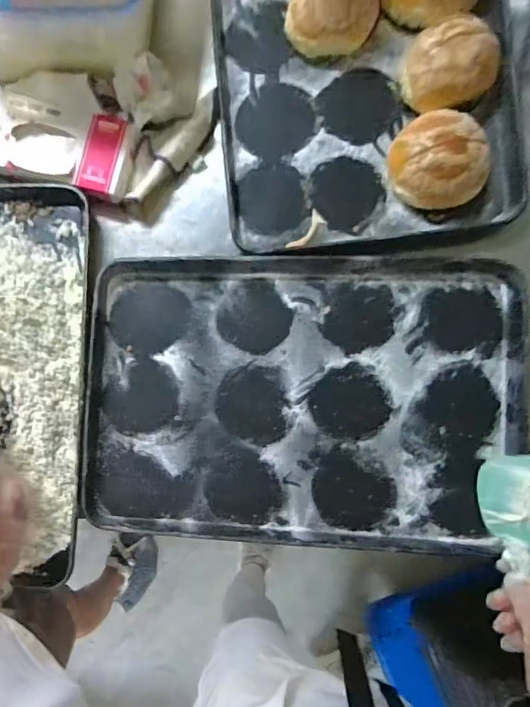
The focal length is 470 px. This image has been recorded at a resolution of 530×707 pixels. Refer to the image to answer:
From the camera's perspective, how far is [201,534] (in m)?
0.628

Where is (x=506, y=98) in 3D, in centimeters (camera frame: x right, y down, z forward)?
(30.4, -32.1, 74.3)

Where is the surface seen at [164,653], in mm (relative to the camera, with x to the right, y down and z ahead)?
(-297, 895, 1237)

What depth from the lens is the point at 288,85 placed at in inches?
30.54

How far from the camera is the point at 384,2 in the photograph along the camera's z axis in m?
0.766

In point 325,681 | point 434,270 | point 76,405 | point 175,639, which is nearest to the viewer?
point 325,681

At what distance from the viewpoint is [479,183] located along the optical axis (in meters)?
0.711

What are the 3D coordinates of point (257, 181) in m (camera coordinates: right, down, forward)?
(-0.021, -0.245, 0.751)

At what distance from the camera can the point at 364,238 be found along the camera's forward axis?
0.719 m

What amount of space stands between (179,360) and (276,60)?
0.472 metres

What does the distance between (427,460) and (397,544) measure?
0.121 meters

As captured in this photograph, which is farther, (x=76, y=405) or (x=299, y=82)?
(x=299, y=82)

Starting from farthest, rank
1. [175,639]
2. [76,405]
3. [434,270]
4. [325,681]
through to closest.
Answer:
[175,639]
[434,270]
[76,405]
[325,681]

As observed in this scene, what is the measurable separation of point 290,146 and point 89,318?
1.282ft

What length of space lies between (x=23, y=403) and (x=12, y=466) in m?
0.094

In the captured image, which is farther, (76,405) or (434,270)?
(434,270)

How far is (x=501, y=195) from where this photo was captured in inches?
29.06

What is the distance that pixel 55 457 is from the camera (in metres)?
0.620

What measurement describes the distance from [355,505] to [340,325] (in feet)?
0.836

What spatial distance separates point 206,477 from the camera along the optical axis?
65.0cm

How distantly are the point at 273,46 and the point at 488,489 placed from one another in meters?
0.700

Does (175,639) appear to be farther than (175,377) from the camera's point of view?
Yes

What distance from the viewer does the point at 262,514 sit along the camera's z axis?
644 mm
